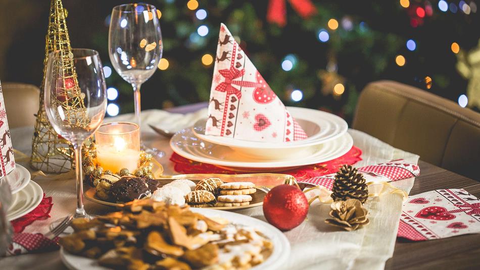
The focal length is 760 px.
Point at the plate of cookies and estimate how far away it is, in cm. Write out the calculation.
Position in the image: (176, 192)
Edges: (86, 191), (264, 195)
Apparent size = sqrt((264 - 86)^2 + (195 - 191)^2) = 178 px
Real size ≈ 23.1 cm
Depth = focal length * real size / apparent size = 760 * 23.1 / 178 = 98.6 cm
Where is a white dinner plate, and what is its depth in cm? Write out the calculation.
Position in the image: (241, 160)
Edges: (172, 148), (347, 151)
Apparent size = sqrt((347 - 172)^2 + (151 - 148)^2) = 175 px
Real size ≈ 26.9 cm
Depth = focal length * real size / apparent size = 760 * 26.9 / 175 = 116.8 cm
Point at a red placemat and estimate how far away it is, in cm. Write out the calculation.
Position in the image: (295, 171)
Edges: (174, 167), (361, 159)
Apparent size = sqrt((361 - 174)^2 + (167 - 159)^2) = 187 px
Real size ≈ 28.2 cm
Depth = focal length * real size / apparent size = 760 * 28.2 / 187 = 114.6 cm
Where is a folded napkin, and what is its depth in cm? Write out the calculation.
Position in the image: (375, 173)
Edges: (301, 181), (419, 167)
Apparent size = sqrt((419 - 301)^2 + (181 - 167)^2) = 119 px
Real size ≈ 17.3 cm
Depth = focal length * real size / apparent size = 760 * 17.3 / 119 = 110.5 cm
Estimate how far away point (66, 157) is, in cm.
115.5
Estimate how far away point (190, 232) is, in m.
0.85
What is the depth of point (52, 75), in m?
0.91
